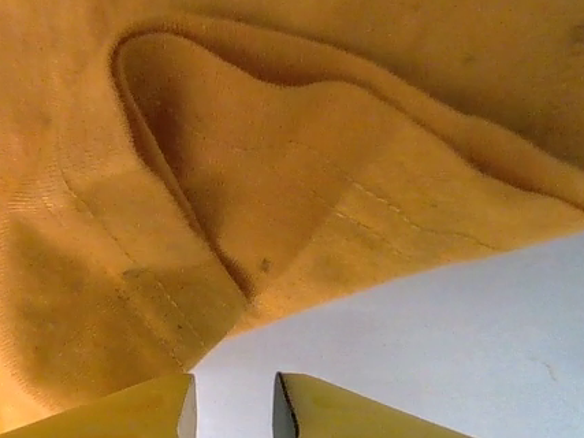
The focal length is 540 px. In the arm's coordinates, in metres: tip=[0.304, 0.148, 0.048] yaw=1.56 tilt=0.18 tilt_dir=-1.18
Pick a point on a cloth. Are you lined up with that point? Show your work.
Cloth: at (121, 122)
Spot straight below the gripper: (256, 309)
Error right in the picture ≈ -0.024 m
Error up in the picture ≈ 0.042 m
Picture right, in the arm's axes = (cos(yaw), sin(yaw)) = (cos(1.56), sin(1.56)) = (0.011, 1.000)
Picture up, in the arm's axes = (-sin(yaw), cos(yaw)) = (-1.000, 0.011)
Move = error right × picture right + error up × picture up = -0.024 × (0.011, 1.000) + 0.042 × (-1.000, 0.011) = (-0.042, -0.024) m
Target = tip + move = (0.304, 0.148) + (-0.042, -0.024) = (0.262, 0.124) m
Distance to move = √((-0.042)² + (-0.024)²) = 0.048 m
Lined up (within 0.02 m)? 0.048 ≥ 0.02, so no
